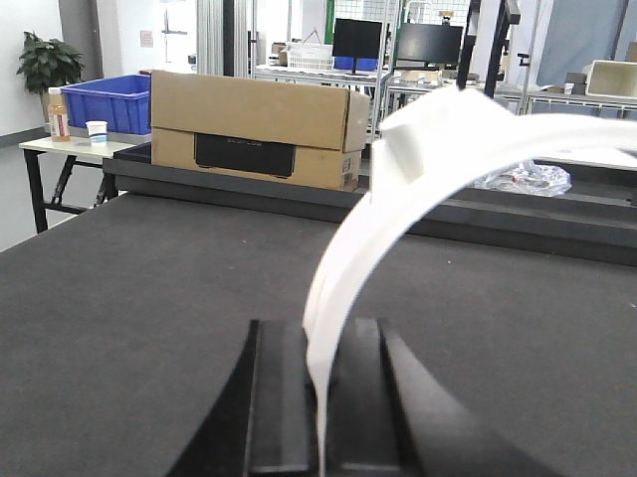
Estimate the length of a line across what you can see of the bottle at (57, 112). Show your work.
Physical size ~ 18.4 cm
Edge pixels: (54, 87), (61, 140)
Size in pixels = sqrt((61 - 54)**2 + (140 - 87)**2) = 53 px
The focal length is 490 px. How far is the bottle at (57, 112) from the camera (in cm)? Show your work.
Distance = focal length * physical size / size in pixels = 490 * 18.4 / 53 = 170.1 cm
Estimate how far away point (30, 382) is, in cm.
57.5
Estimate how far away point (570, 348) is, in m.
0.703
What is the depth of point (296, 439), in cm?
7.8
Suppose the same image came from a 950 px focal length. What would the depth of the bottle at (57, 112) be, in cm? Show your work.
Distance = focal length * physical size / size in pixels = 950 * 18.4 / 53 = 329.8 cm
